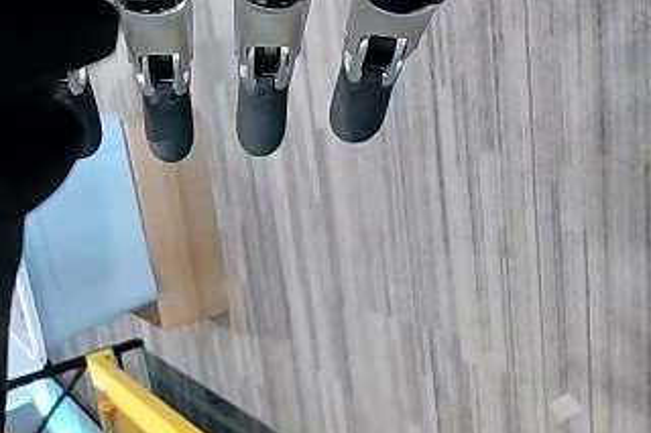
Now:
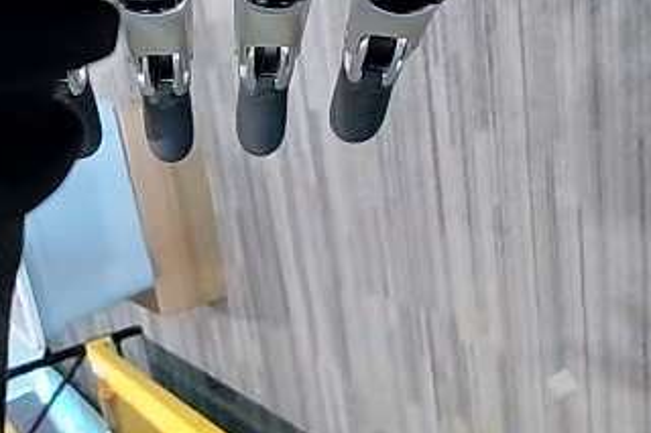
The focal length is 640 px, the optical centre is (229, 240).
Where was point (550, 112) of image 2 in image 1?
[555, 135]
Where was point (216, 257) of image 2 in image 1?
[219, 271]
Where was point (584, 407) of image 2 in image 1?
[587, 432]
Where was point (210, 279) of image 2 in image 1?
[212, 292]
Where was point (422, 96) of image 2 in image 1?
[428, 115]
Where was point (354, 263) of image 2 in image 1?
[357, 280]
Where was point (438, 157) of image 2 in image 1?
[443, 177]
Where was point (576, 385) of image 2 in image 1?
[579, 409]
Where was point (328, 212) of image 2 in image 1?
[332, 229]
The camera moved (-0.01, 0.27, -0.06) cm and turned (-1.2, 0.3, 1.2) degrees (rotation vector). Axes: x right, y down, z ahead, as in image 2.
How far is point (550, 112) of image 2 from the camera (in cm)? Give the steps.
Match in image 1: (555, 135)
Lens distortion: small
With the camera's turn undone = (555, 135) rotated by (1.2, -0.3, -1.2) degrees = (550, 115)
Parallax in y = 115 - 112 = 3 px, too small to triangulate
Estimated depth ≈ 61.2 cm
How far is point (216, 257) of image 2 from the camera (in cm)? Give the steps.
Match in image 1: (219, 271)
Lens distortion: small
With the camera's turn undone = (219, 271) rotated by (1.2, -0.3, -1.2) degrees = (216, 258)
Parallax in y = 258 - 257 = 1 px, too small to triangulate
Estimated depth ≈ 121.3 cm
